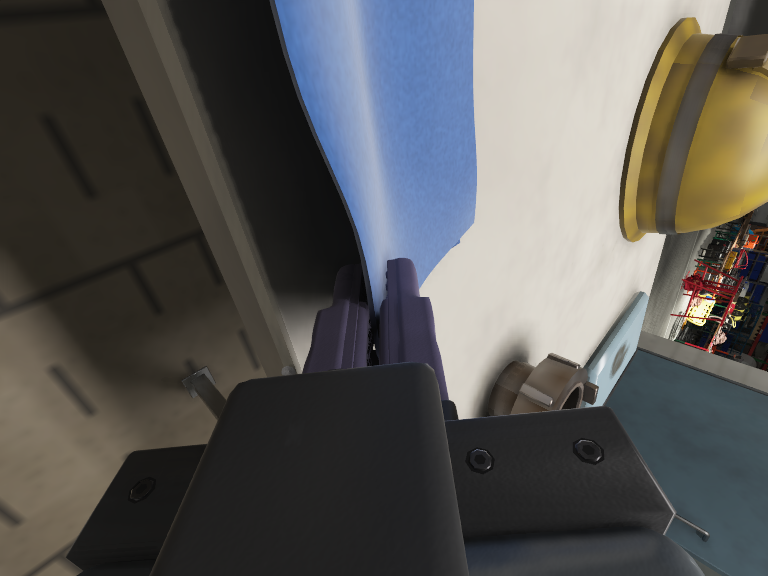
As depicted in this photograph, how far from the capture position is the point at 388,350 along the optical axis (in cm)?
10.6

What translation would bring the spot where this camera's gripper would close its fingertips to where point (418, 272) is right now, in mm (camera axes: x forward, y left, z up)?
(44, -20, 9)

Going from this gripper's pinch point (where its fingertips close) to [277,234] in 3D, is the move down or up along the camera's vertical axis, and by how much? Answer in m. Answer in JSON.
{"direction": "up", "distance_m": 0.023}

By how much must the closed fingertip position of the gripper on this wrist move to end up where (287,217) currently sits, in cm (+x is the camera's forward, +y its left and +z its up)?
(0.1, 3.9, 3.0)

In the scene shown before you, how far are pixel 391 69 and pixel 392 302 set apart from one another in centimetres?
10.2

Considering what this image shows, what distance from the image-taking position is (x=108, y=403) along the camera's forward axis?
35.40 inches

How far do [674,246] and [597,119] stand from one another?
701.3 cm

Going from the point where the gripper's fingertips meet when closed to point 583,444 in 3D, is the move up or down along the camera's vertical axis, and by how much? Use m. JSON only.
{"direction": "down", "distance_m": 0.025}

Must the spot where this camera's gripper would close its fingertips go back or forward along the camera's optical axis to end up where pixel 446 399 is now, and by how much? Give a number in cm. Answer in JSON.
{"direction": "back", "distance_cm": 7.0}

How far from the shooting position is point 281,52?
137mm

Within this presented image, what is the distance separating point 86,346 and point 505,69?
98.0 centimetres

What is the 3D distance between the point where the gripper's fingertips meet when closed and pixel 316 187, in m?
0.053

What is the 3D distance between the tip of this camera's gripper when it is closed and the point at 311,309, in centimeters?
4.3

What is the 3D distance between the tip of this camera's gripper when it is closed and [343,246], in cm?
3.9

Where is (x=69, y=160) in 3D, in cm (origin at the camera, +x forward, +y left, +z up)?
(72.2, 59.9, 24.3)

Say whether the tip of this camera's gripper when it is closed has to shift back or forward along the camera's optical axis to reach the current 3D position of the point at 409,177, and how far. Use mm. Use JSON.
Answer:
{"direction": "forward", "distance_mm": 26}

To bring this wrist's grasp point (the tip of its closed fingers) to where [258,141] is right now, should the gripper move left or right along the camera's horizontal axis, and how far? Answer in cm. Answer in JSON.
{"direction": "left", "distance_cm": 4.5}

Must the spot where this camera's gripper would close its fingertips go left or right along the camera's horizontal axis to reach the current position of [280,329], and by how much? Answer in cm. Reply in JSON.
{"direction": "left", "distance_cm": 4.7}

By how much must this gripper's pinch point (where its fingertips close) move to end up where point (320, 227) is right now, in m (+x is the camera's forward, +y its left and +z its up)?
(0.014, 0.027, 0.028)

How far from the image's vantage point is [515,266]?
324 millimetres
